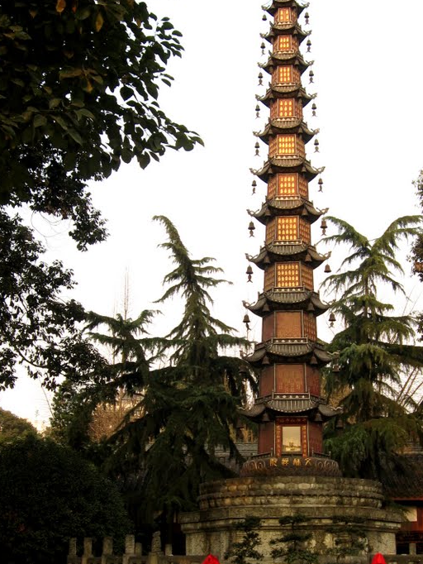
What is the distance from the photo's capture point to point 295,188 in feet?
93.9

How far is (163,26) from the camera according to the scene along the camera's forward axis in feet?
33.8

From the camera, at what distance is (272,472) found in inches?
952

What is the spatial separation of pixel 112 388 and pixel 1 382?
36.1 feet

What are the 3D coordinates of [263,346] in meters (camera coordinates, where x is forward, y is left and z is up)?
(26.64, -1.53, -1.90)

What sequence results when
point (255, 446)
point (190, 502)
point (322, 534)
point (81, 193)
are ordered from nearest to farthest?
point (81, 193)
point (322, 534)
point (190, 502)
point (255, 446)

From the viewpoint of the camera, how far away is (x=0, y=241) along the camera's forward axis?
57.0 ft

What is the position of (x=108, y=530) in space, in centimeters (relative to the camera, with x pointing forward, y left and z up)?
(2451, 280, -675)

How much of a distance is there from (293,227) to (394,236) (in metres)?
5.25

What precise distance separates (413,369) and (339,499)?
11251 millimetres

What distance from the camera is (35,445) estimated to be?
2436cm

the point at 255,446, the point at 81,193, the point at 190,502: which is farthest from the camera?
the point at 255,446

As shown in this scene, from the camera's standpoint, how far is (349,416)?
99.6ft

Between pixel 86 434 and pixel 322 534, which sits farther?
pixel 86 434

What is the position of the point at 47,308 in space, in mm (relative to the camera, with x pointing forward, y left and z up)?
(18823, 3381, -559)

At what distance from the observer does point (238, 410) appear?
2887 centimetres

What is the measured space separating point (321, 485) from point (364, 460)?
6584 millimetres

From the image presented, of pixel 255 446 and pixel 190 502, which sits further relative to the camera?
pixel 255 446

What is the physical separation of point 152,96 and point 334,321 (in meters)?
21.7

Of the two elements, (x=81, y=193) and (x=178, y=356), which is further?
(x=178, y=356)

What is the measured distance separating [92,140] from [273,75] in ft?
70.9

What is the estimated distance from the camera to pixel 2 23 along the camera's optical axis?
8612 millimetres

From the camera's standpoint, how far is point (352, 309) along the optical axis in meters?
31.6
